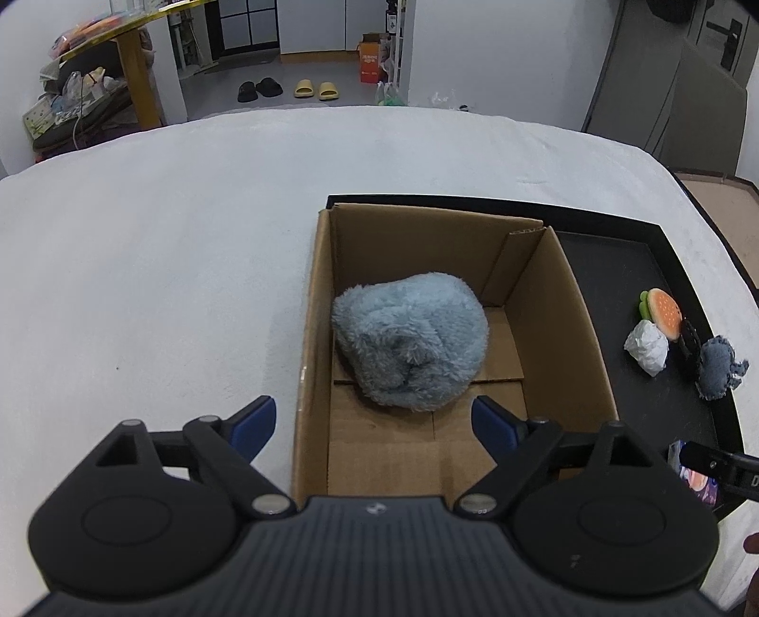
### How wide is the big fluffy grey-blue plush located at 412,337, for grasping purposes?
8.1 centimeters

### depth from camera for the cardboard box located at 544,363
21.6 centimeters

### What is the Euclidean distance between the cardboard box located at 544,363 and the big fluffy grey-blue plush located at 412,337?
10.3 centimeters

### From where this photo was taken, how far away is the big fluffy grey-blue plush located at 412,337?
17.7 centimeters

